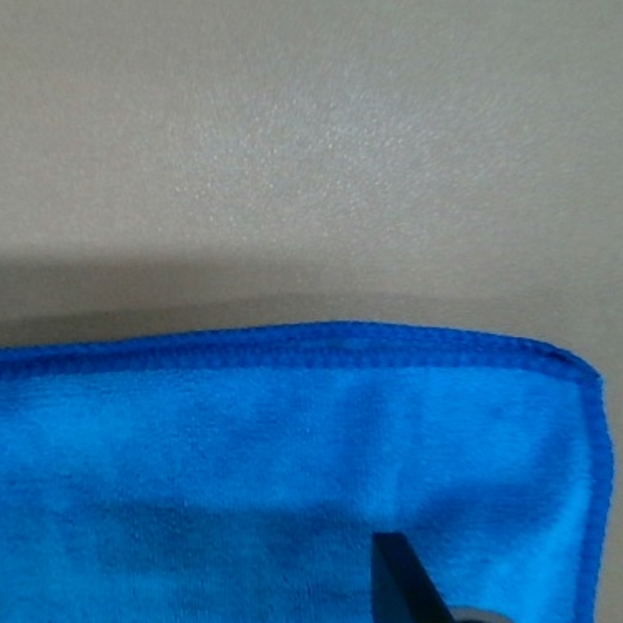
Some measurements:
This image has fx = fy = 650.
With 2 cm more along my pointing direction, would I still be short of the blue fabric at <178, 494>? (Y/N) N.
